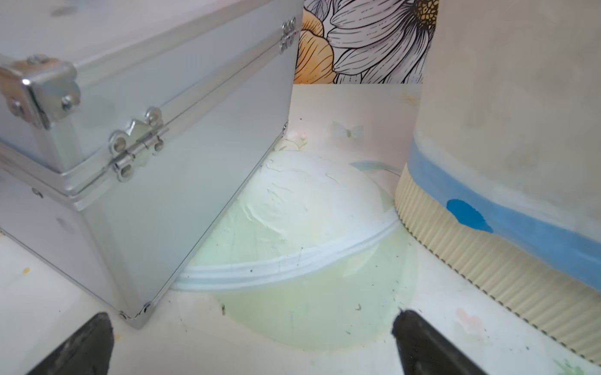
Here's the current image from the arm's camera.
Question: Camera-to-brushed-metal case seen at x=86, y=95 range?
Answer: 9.1 centimetres.

Question: Judging by depth only, is the spot at pixel x=373, y=9 nearer to the viewer than the spot at pixel x=594, y=257?
Answer: No.

Question: Let me know the depth of the spot at pixel x=298, y=361.
Answer: 19.0 centimetres.

Question: Camera distance of the spot at pixel x=407, y=373?
Answer: 9.4 centimetres.

Question: Could you estimate how far the spot at pixel x=380, y=42 is from the camera?
Answer: 45.2 centimetres.

Question: Which one is closer up, the spot at pixel x=578, y=275 or the spot at pixel x=466, y=245?
Answer: The spot at pixel x=578, y=275.

